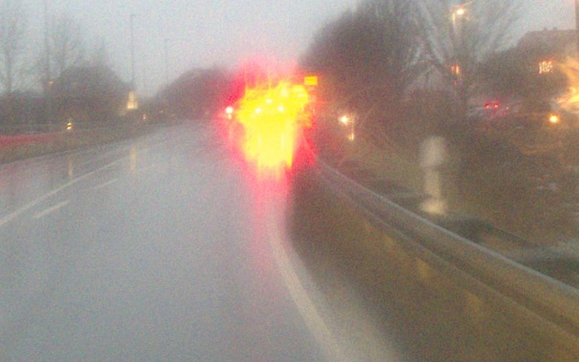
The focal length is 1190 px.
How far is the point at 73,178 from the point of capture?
5210 cm

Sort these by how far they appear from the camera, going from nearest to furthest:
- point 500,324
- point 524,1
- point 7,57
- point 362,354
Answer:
point 362,354, point 500,324, point 524,1, point 7,57

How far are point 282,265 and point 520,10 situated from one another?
48.0ft

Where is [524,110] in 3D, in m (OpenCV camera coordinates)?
(1.60, -0.47, 8.44)

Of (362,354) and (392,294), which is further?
(392,294)

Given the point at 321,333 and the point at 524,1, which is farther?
the point at 524,1

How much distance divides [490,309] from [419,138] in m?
1.52

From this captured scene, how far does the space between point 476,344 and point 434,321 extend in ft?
2.77

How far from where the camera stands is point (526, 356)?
8.17 meters

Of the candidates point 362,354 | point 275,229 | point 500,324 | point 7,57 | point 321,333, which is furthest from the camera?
point 7,57

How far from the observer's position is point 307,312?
9278mm

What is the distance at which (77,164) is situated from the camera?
2050 inches

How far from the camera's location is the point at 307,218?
54.8 feet

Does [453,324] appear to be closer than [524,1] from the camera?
Yes

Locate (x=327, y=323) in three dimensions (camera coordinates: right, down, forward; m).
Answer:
(0.26, 0.97, 8.68)

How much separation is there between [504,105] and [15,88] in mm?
48546

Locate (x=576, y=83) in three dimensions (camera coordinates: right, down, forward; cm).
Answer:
(1771, -584, 7635)

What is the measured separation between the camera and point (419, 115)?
8.51 m

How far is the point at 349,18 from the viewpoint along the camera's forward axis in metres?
60.8

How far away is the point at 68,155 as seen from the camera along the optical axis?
5203 centimetres

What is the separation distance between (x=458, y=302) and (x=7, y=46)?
4729 cm

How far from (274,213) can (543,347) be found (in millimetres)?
8951

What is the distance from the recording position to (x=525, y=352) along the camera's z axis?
8.22m
